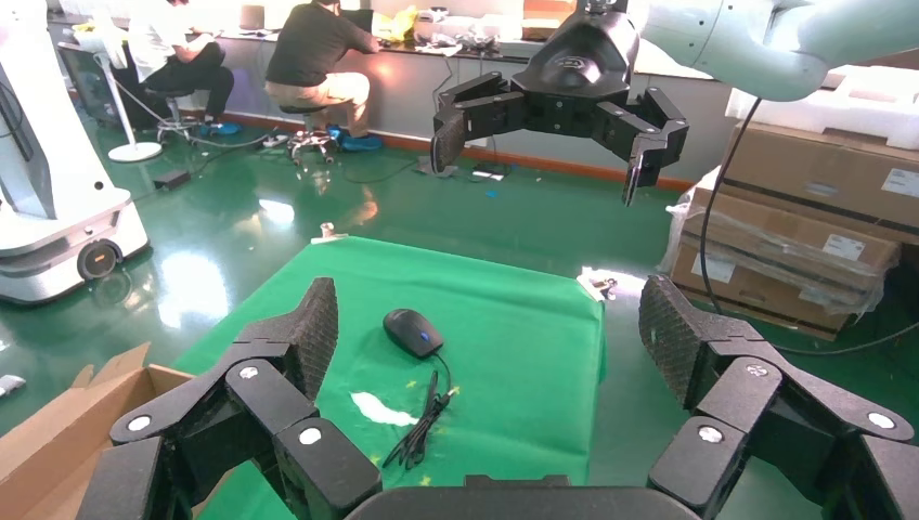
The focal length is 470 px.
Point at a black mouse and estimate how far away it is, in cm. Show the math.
Location: (414, 332)
Endpoints: (391, 312), (434, 355)
Apparent span = sqrt((434 - 391)^2 + (355 - 312)^2) = 61 px
Real span ≈ 9.8 cm
Depth = focal length * real span / apparent span = 470 * 9.8 / 61 = 75.5 cm
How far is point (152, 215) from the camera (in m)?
2.545
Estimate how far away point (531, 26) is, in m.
2.894
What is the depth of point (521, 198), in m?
2.829
